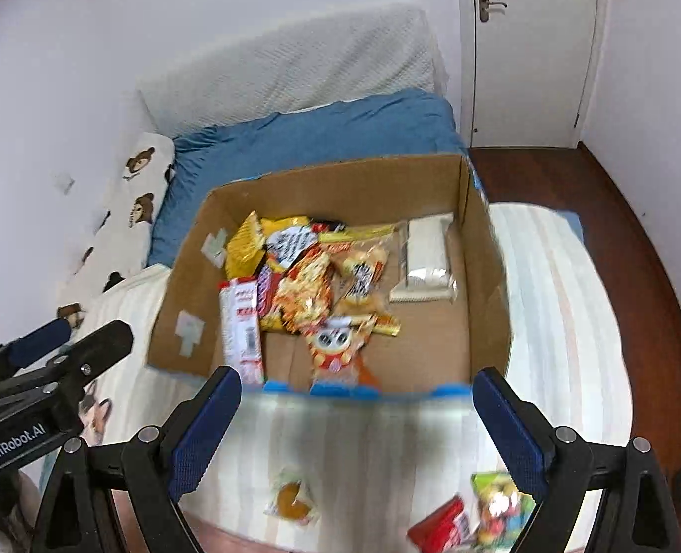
The camera sees the spot at (390,37) at a depth of 1053 millimetres.
Seen from the camera, the spot at (165,441) lies at a depth of 65 millimetres.
The Euclidean distance from the spot at (352,295) to the spot at (554,498) measures 277 millimetres.
The camera sees the spot at (554,498) at a depth of 41 millimetres.
The spot at (505,76) sits 1208 millimetres from the camera.
The camera sees the spot at (352,295) at a depth of 315 millimetres.
